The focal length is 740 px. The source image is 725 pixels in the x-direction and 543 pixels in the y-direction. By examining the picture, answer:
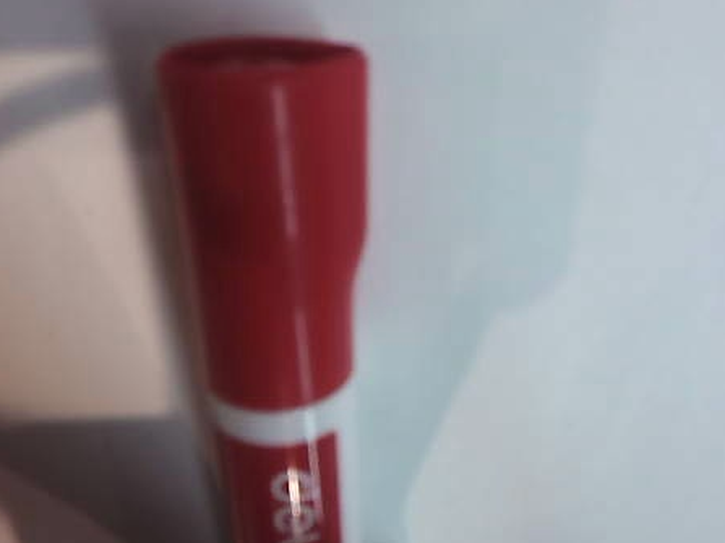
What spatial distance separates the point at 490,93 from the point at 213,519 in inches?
2.50

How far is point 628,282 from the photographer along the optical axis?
0.276 feet

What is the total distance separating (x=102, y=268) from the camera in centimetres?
8.0

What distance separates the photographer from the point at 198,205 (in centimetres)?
6.7

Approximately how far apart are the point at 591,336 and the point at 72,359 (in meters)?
0.060

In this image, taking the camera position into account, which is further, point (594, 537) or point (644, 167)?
point (594, 537)

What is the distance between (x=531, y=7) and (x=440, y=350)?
0.039 meters

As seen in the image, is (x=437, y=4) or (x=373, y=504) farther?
(x=373, y=504)

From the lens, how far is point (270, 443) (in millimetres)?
75

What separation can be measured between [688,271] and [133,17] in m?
0.064

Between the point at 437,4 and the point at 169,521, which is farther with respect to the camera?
the point at 169,521

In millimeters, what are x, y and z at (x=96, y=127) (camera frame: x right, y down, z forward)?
(-26, -14, 73)

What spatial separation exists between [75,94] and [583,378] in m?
0.065

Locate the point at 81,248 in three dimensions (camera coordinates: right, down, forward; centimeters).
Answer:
(-3.0, -0.2, 7.9)

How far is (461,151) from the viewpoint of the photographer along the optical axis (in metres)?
0.076

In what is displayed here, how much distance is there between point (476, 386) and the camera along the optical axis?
90 mm

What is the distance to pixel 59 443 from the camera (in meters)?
0.089

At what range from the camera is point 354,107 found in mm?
68

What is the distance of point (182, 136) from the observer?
0.066m

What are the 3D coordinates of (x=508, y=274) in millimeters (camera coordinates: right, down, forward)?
(17, 0, 83)
